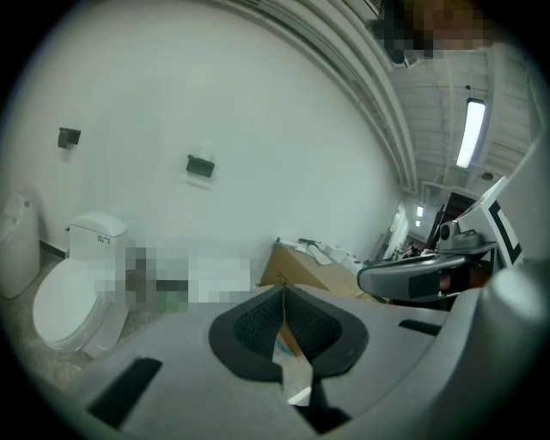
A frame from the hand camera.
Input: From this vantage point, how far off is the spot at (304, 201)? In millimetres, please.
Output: Somewhere near 1281 millimetres.
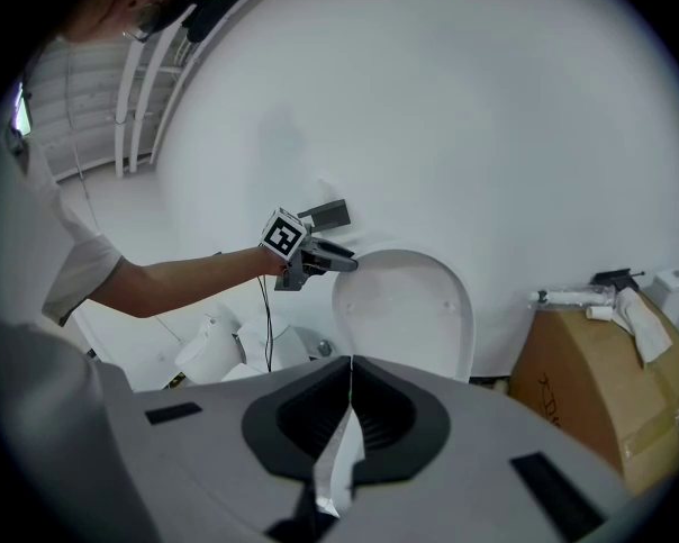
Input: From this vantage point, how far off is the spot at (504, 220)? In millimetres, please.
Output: Somewhere near 392 millimetres.
